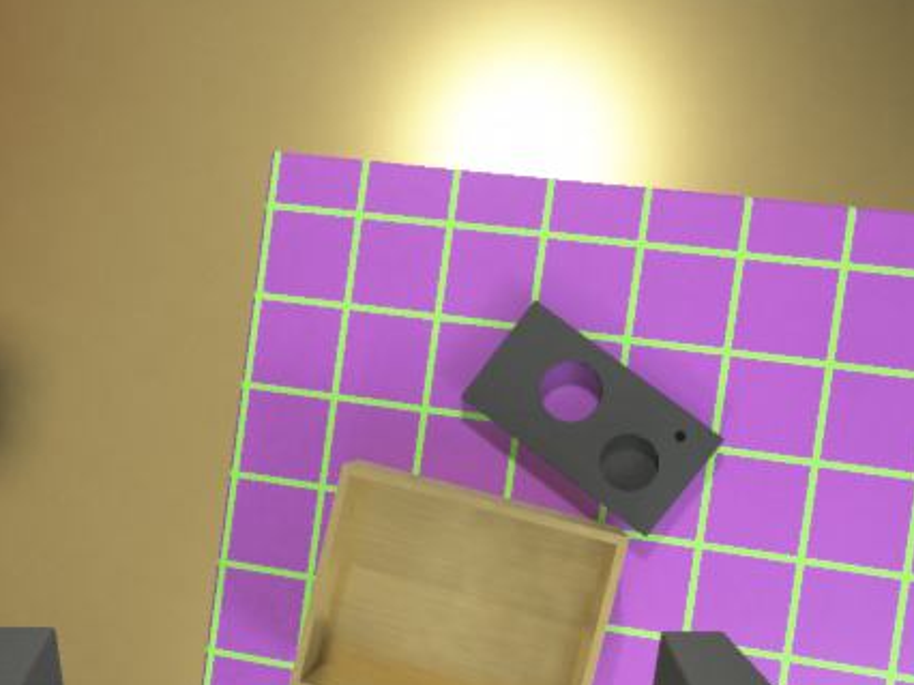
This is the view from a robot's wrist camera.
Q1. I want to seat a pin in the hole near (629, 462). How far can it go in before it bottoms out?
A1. 0.008 m

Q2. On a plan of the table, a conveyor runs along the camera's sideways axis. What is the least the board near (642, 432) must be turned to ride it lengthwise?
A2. 37°

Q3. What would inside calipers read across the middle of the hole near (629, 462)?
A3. 0.030 m

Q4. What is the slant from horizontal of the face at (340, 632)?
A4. 0°

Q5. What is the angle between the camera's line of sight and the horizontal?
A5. 84°

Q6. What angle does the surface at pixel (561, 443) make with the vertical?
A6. 90°

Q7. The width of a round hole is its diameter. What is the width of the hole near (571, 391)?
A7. 0.032 m

